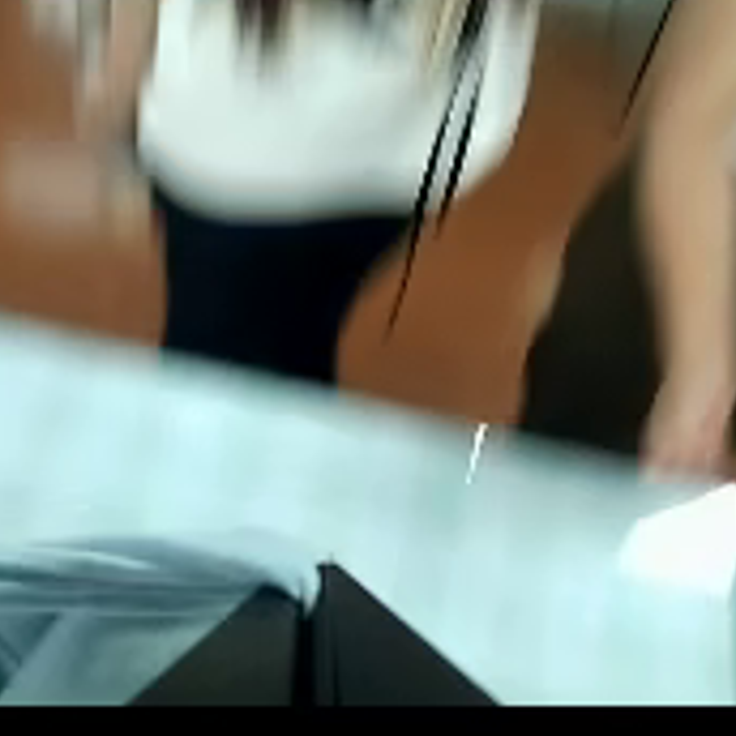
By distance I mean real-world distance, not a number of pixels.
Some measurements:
(1) What distance separates pixel (575,528) from pixel (618,515)? Use a full sentence.
Solution: As the crow flies, pixel (575,528) to pixel (618,515) is 4 centimeters.
(2) Tell me how far into the scene pixel (276,494) sits, measured from the camera. Use a full sentence.
Solution: From where the picture was taken, pixel (276,494) is about 74 centimeters away.
(3) If I'm looking through this camera, how far away is pixel (678,502)? Use a full sentence.
Solution: Measured from the camera, pixel (678,502) is 80 centimeters away.
(4) What's the range from the camera to pixel (575,528)? Use a full sentence.
Solution: From where the picture was taken, pixel (575,528) is about 77 centimeters away.
(5) Depth of pixel (618,515) minus depth of pixel (250,639)? Use a full sentence.
Solution: In this image, pixel (618,515) is behind pixel (250,639) by roughly 63 centimeters.
(6) Estimate how far from the lens pixel (481,481) is. Use a full sentence.
Solution: Along the camera's viewing axis, pixel (481,481) is 78 centimeters out.
(7) Now find how far pixel (519,678) is from pixel (276,494). Use a full sentence.
Solution: In the real scene, pixel (276,494) and pixel (519,678) are separated by 22 centimeters, point to point.
